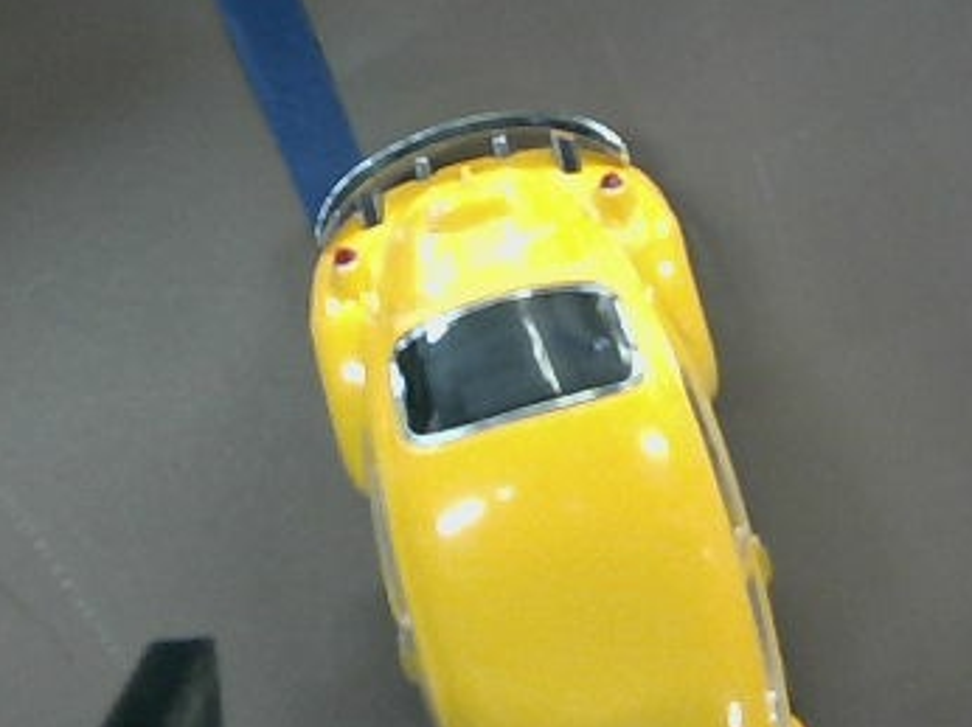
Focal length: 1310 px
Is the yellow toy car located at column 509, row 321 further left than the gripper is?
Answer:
Yes
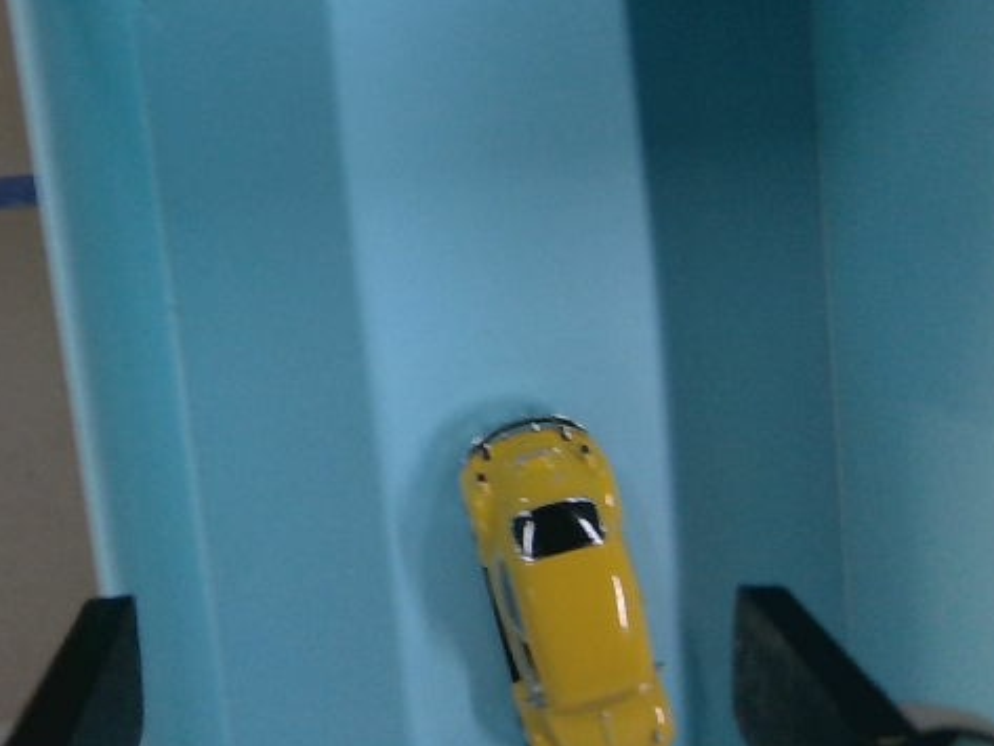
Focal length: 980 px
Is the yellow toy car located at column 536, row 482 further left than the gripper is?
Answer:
No
